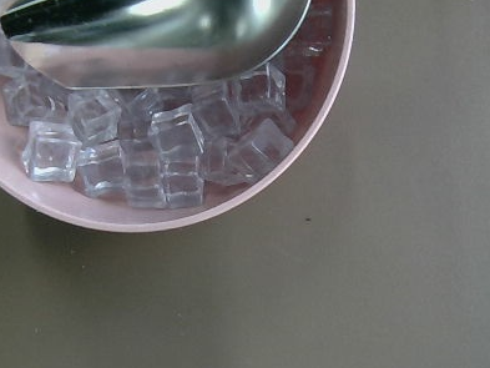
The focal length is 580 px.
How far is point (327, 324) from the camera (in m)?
0.36
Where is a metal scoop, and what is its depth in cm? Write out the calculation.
Location: (90, 25)
Edges: (1, 27), (298, 27)
Span in pixels = 298 - 1 = 297 px
True span: about 13.8 cm
Distance = focal length * true span / span in pixels = 580 * 13.8 / 297 = 26.9 cm
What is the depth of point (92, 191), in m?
0.30
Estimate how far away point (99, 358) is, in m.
0.36
